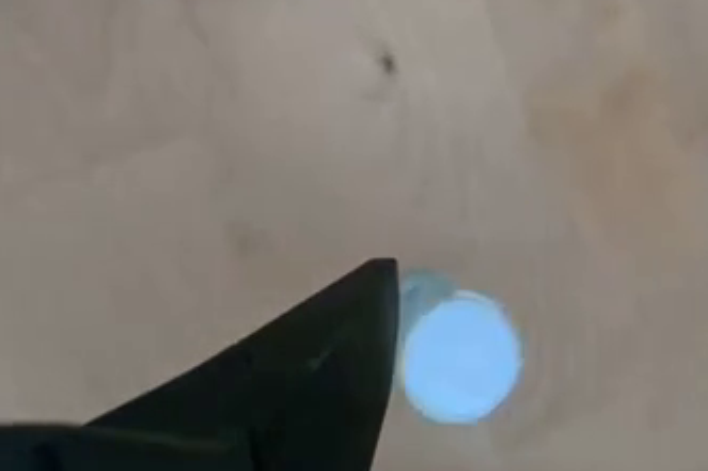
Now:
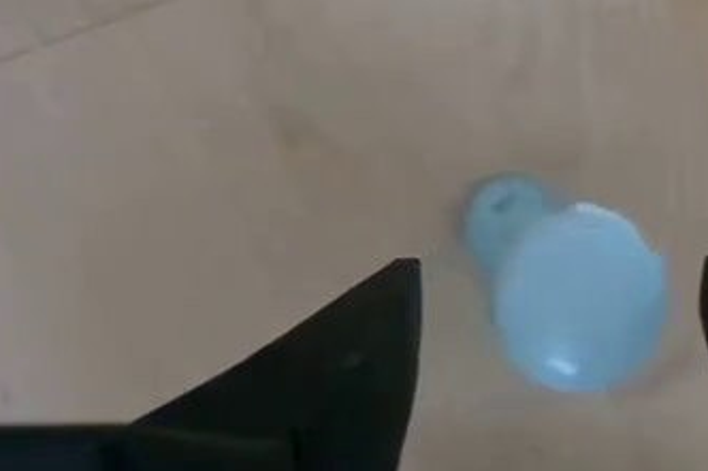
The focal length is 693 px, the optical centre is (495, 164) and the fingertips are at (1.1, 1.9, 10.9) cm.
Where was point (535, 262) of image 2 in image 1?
[425, 337]
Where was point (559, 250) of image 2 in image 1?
[444, 327]
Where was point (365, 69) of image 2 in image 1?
[303, 192]
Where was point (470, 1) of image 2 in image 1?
[383, 140]
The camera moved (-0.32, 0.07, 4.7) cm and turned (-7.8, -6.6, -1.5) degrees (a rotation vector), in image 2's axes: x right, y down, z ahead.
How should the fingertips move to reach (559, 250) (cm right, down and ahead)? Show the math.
Match in image 1: (444, 327)
Lens distortion: small
With the camera's turn undone = (444, 327) rotated by (7.8, 6.6, 1.5) degrees = (521, 229)
Shift in x = 521 − 559 = -38 px
Pixels from centre = 521 − 495 = 26 px
Depth = (focal length × move right − pixels from centre × move ahead) ÷ shift = (693 × (-0.32) − 26 × 4.7) ÷ (-38) = (-221.76 − 122.2) ÷ (-38) = -343.96 ÷ (-38) = 9.1 cm
Right of the camera = (x − centre x) × depth ÷ focal length = (559 − 495) × 9.1 ÷ 693 = 0.8 cm
Down from the camera = (y − centre y) × depth ÷ focal length = (250 − 164) × 9.1 ÷ 693 = 1.1 cm
From the fingertips = (right, down, depth) − fingertips = (0.8, 1.1, 9.1) − (1.1, 1.9, 10.9) = (-0.3, -0.8, -1.8) cm
Between the fingers? maybe
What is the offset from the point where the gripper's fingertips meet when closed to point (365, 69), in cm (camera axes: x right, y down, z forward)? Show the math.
Match in image 1: (303, 192)
Lens distortion: small
With the camera's turn undone = (303, 192) rotated by (7.8, 6.6, 1.5) degrees = (387, 94)
Shift in y = 94 − 69 = 25 px
Pixels from centre = 94 − 164 = -70 px
Depth = (focal length × move down − pixels from centre × move ahead) ÷ shift = (693 × 0.07 − (-70) × 4.7) ÷ 25 = (48.51 − (-329)) ÷ 25 = 377.51 ÷ 25 = 15.1 cm
Right of the camera = (x − centre x) × depth ÷ focal length = (365 − 495) × 15.1 ÷ 693 = -2.8 cm
Down from the camera = (y − centre y) × depth ÷ focal length = (69 − 164) × 15.1 ÷ 693 = -2.1 cm
From the fingertips = (right, down, depth) − fingertips = (-2.8, -2.1, 15.1) − (1.1, 1.9, 10.9) = (-3.9, -4.0, 4.2) cm
Between the fingers? no
